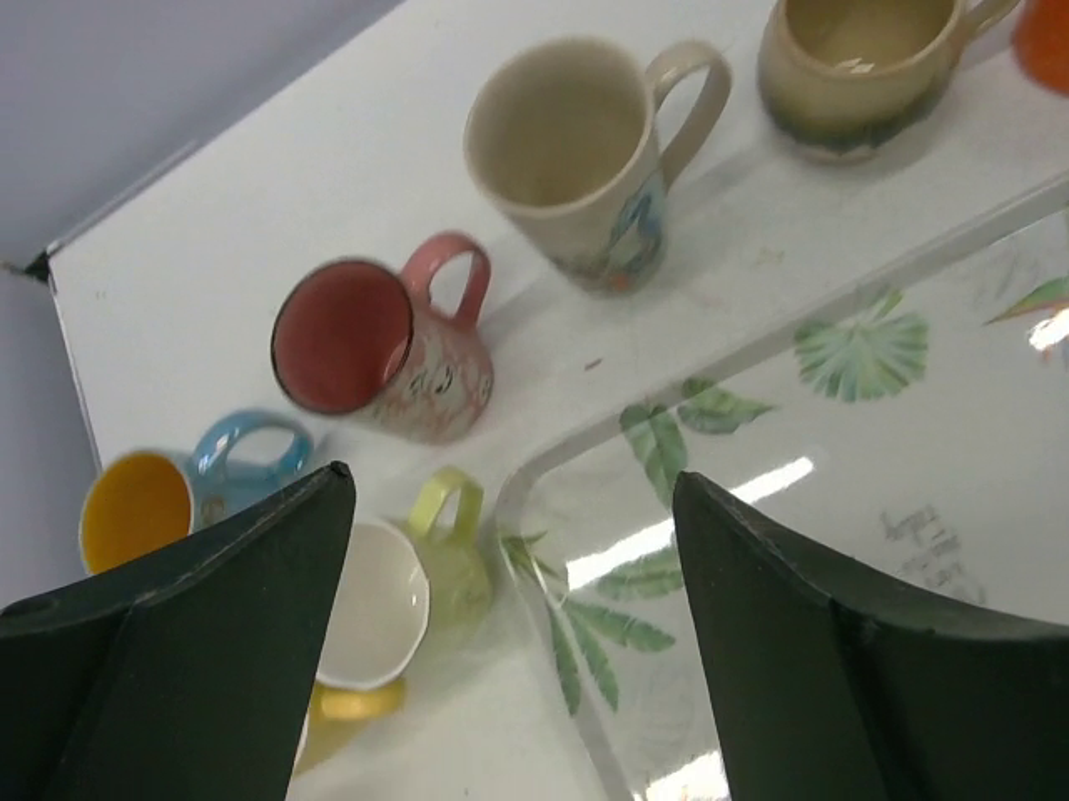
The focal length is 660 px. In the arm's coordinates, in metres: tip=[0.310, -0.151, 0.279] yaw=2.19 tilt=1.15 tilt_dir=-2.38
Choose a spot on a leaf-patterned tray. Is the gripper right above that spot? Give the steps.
Leaf-patterned tray: at (892, 424)
Where the gripper would land: (654, 539)
Error right in the picture ≈ 0.134 m
Error up in the picture ≈ 0.062 m
Picture right, in the arm's axes = (cos(yaw), sin(yaw)) = (cos(2.19), sin(2.19)) = (-0.580, 0.814)
Picture up, in the arm's axes = (-sin(yaw), cos(yaw)) = (-0.814, -0.580)
Move = error right × picture right + error up × picture up = 0.134 × (-0.580, 0.814) + 0.062 × (-0.814, -0.580) = (-0.128, 0.073) m
Target = tip + move = (0.310, -0.151) + (-0.128, 0.073) = (0.182, -0.078) m
Length of the move = √((-0.128)² + 0.073²) = 0.147 m
Lined up (within 0.02 m)? 0.147 ≥ 0.02, so no
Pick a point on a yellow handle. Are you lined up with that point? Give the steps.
Yellow handle: at (446, 483)
Where the gripper would land: (654, 539)
Error right in the picture ≈ -0.095 m
Error up in the picture ≈ 0.025 m
Picture right, in the arm's axes = (cos(yaw), sin(yaw)) = (cos(2.19), sin(2.19)) = (-0.580, 0.814)
Picture up, in the arm's axes = (-sin(yaw), cos(yaw)) = (-0.814, -0.580)
Move = error right × picture right + error up × picture up = -0.095 × (-0.580, 0.814) + 0.025 × (-0.814, -0.580) = (0.035, -0.092) m
Target = tip + move = (0.310, -0.151) + (0.035, -0.092) = (0.345, -0.243) m
Length of the move = √(0.035² + (-0.092)²) = 0.098 m
Lined up (within 0.02 m)? 0.098 ≥ 0.02, so no
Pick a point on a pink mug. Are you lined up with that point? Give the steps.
Pink mug: at (364, 349)
Where the gripper would land: (654, 539)
Error right in the picture ≈ -0.167 m
Error up in the picture ≈ 0.113 m
Picture right, in the arm's axes = (cos(yaw), sin(yaw)) = (cos(2.19), sin(2.19)) = (-0.580, 0.814)
Picture up, in the arm's axes = (-sin(yaw), cos(yaw)) = (-0.814, -0.580)
Move = error right × picture right + error up × picture up = -0.167 × (-0.580, 0.814) + 0.113 × (-0.814, -0.580) = (0.005, -0.201) m
Target = tip + move = (0.310, -0.151) + (0.005, -0.201) = (0.315, -0.352) m
Length of the move = √(0.005² + (-0.201)²) = 0.201 m
Lined up (within 0.02 m)? 0.201 ≥ 0.02, so no
